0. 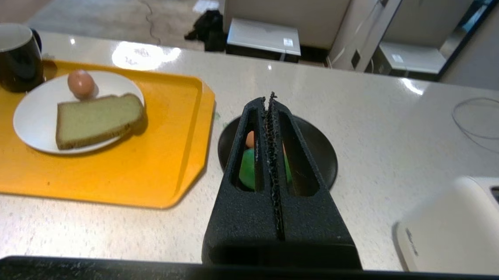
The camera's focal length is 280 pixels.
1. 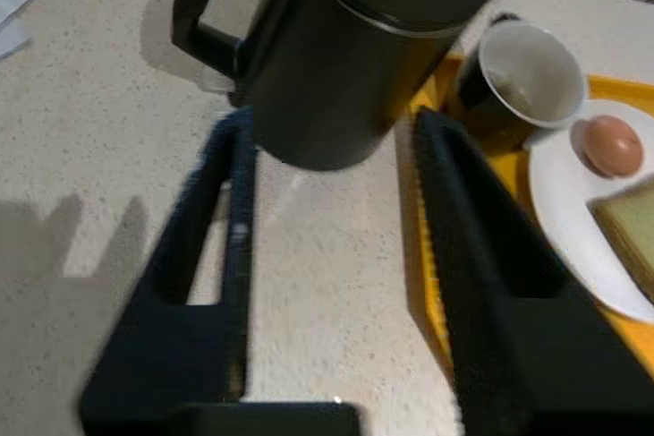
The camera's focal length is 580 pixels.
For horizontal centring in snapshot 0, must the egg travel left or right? right
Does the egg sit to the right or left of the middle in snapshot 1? right
